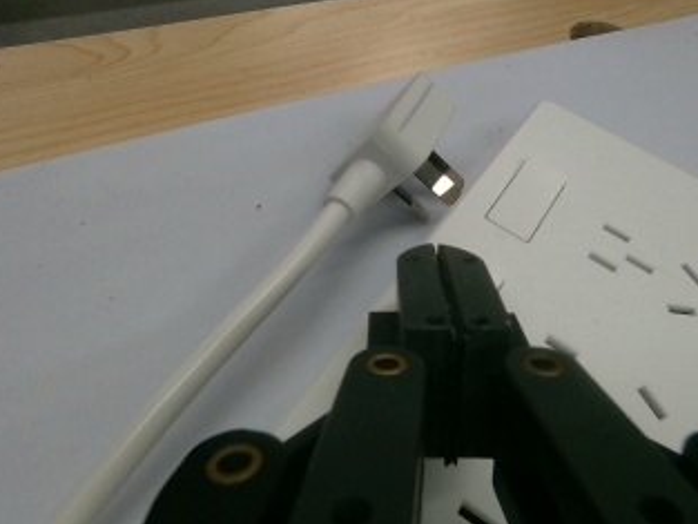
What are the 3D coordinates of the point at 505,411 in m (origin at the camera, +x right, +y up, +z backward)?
(0.023, -0.022, -0.070)

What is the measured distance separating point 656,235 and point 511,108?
0.089 metres

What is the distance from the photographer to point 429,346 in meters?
0.076

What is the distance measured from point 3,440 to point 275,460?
93mm

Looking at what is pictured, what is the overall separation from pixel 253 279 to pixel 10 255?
68mm

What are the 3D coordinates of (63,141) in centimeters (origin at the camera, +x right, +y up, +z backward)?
(-11.1, 4.7, -19.6)

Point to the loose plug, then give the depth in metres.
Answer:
(411, 150), 0.133 metres

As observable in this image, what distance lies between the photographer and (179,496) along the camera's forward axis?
0.178 feet

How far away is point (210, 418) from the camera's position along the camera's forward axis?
0.121 m

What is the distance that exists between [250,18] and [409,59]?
0.275 feet

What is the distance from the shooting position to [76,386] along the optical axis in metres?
0.124

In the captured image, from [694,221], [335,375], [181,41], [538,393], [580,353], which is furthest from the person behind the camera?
[181,41]

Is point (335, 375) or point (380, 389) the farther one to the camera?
point (335, 375)

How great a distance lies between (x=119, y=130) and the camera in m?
0.202

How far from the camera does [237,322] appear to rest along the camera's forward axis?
0.109m

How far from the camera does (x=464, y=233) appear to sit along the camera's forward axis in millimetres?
127

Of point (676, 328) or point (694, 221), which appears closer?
point (676, 328)

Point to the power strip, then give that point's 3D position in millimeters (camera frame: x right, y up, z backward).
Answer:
[627, 295], at (73, -9, -121)

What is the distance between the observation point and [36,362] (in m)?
0.126
